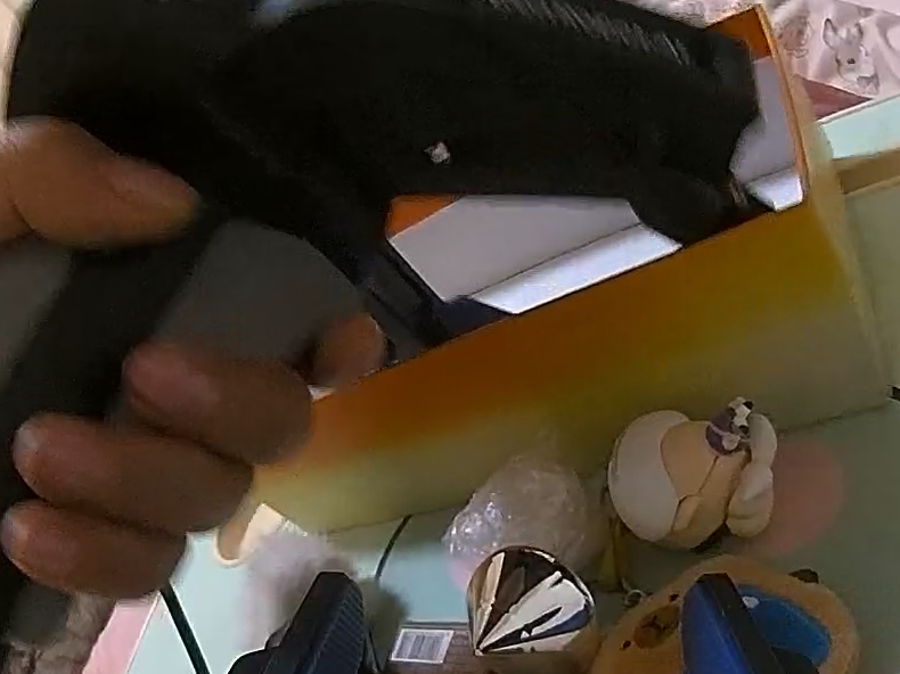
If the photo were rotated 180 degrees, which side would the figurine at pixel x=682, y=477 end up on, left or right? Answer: Left.
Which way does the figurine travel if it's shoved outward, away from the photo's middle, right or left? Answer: Right.
